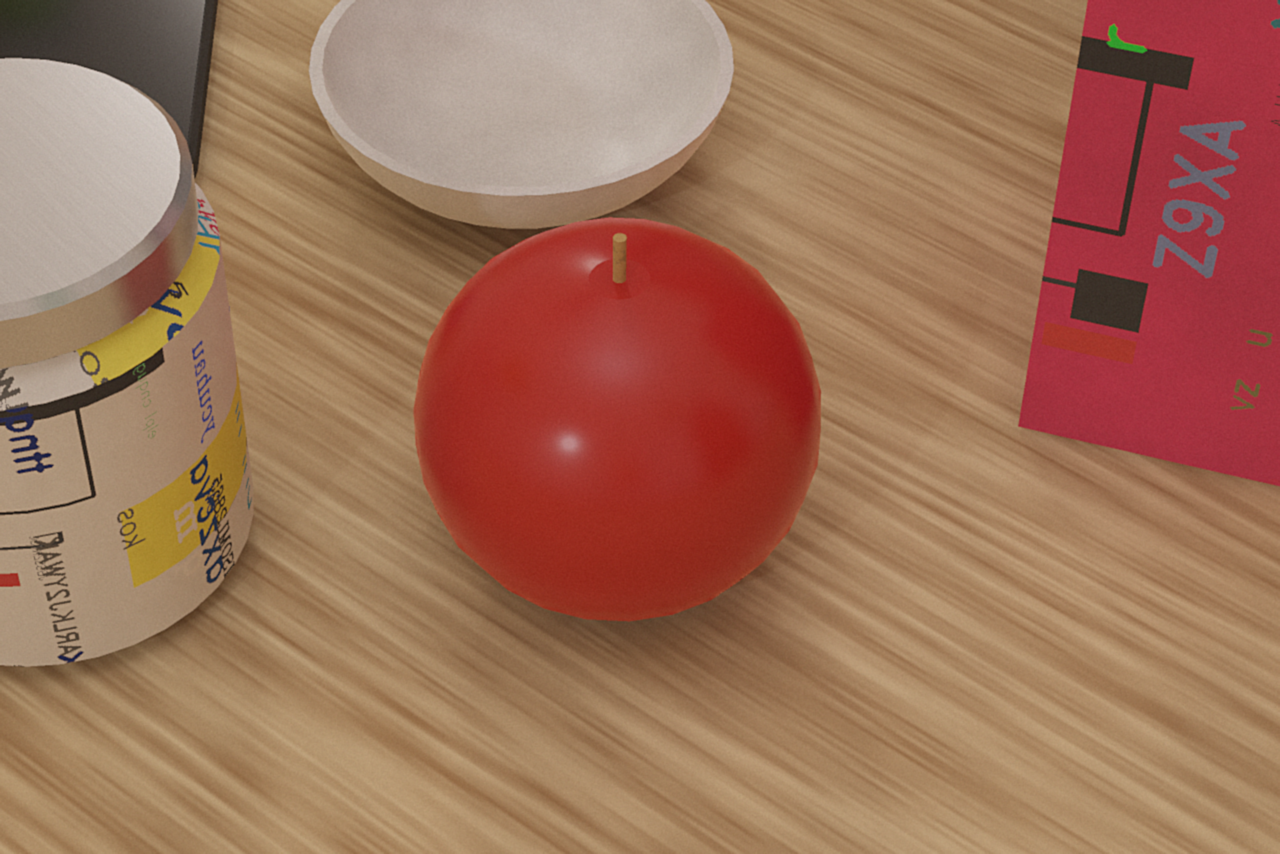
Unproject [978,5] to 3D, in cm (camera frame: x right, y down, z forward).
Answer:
(8.8, -11.0, 67.8)

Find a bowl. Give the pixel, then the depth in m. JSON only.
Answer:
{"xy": [521, 100], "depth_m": 0.641}

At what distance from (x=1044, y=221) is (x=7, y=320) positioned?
0.873 ft

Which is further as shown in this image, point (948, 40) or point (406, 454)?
point (948, 40)

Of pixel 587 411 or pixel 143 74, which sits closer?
pixel 587 411

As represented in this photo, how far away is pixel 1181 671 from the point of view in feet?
1.707

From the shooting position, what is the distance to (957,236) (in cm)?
61.3

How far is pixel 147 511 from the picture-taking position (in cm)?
49.3

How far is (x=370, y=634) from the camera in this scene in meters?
0.524

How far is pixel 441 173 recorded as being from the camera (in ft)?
2.036

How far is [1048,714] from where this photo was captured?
512 millimetres

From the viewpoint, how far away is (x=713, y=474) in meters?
0.482

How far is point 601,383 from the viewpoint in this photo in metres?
0.478

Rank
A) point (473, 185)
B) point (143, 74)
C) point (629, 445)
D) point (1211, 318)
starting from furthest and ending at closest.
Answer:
1. point (143, 74)
2. point (473, 185)
3. point (1211, 318)
4. point (629, 445)

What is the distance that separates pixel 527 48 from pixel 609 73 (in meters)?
0.022

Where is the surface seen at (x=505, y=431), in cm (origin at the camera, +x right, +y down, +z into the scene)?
(-2.5, 0.1, 48.2)

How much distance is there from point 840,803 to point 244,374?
0.562 feet

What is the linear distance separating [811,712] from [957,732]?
0.029 metres
